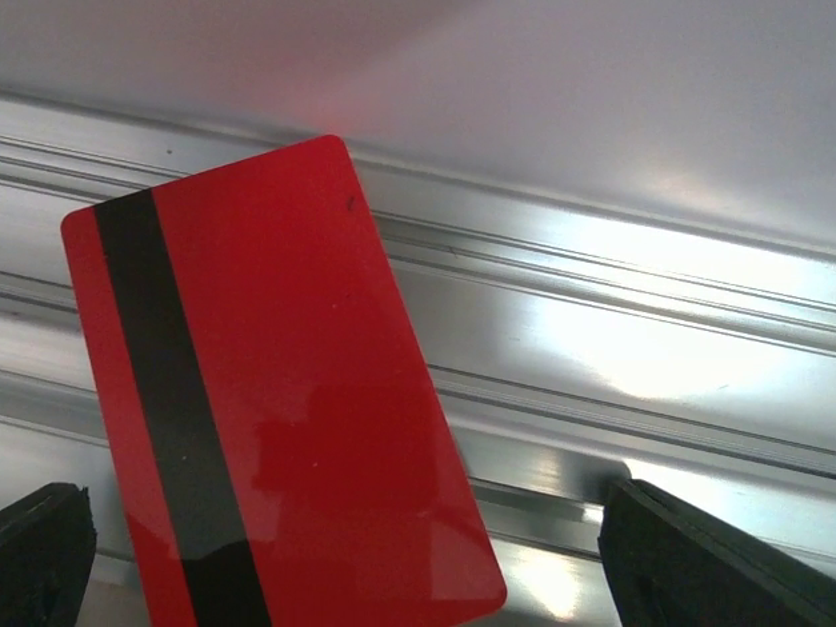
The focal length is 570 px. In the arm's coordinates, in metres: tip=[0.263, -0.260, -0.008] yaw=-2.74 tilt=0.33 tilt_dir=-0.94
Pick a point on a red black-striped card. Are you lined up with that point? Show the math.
Red black-striped card: pixel (272, 400)
Going straight down, the gripper lands at: (351, 515)
Error right in the image: about -0.013 m
Error up in the image: about 0.020 m
Image right, in the arm's axes = (cos(yaw), sin(yaw)) = (cos(-2.74), sin(-2.74)) = (-0.920, -0.391)
Image up, in the arm's axes = (-sin(yaw), cos(yaw)) = (0.391, -0.920)
Move = error right * image right + error up * image up = -0.013 * (-0.920, -0.391) + 0.020 * (0.391, -0.920) = (0.020, -0.013) m
New position = tip + move = (0.263, -0.260) + (0.020, -0.013) = (0.283, -0.273) m
Length of the move = sqrt(0.020^2 + (-0.013)^2) = 0.024 m
Lined up (within 0.02 m)? 0.024 >= 0.02, so no
